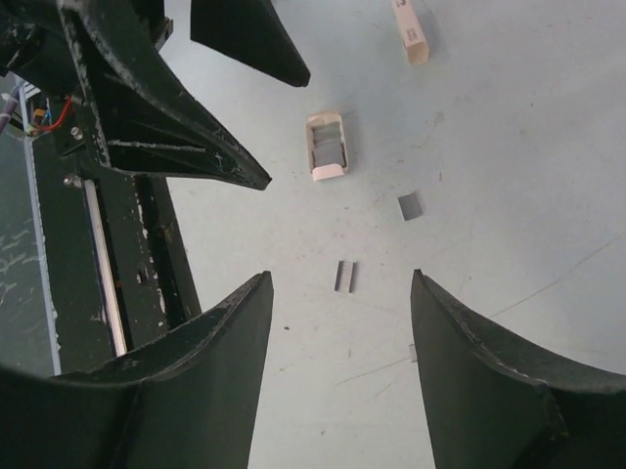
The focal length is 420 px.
Q: Let me know the depth of the surface at (105, 50).
1: 91 millimeters 2: 263 millimeters 3: 54 millimeters 4: 155 millimeters
A: 4: 155 millimeters
Q: Which object lies further away from the lens, the surface at (546, 305) or the surface at (31, 304)?
1: the surface at (546, 305) 2: the surface at (31, 304)
A: 2: the surface at (31, 304)
Q: Hey, which is nearer the camera, the surface at (529, 289) or the surface at (24, 351)?
1: the surface at (24, 351) 2: the surface at (529, 289)
A: 2: the surface at (529, 289)
